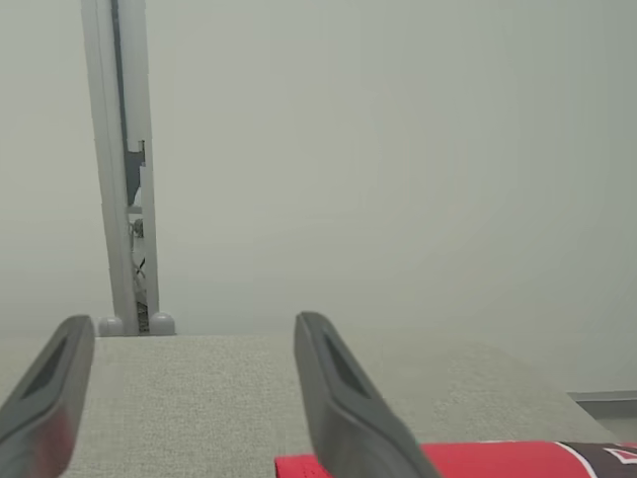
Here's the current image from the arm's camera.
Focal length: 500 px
(1) Estimate the depth separation of point (153, 201) relative to point (188, 410). Give it in cm.
Solution: 33.4 cm.
(2) I'm wondering how far point (153, 201) is from point (257, 444). Give it in cm.
Solution: 44.4 cm.
(3) Along the viewing direction, how far away is point (516, 415) (cm)?
Solution: 39.6 cm.
(4) Distance of point (590, 17) from the lens (cm)?
Solution: 72.7 cm.
(5) Of point (493, 232) and point (99, 469), which has the smaller depth?
Solution: Point (99, 469).
(6) Estimate the camera's range to point (257, 444). Give it in cm.
Solution: 31.7 cm.
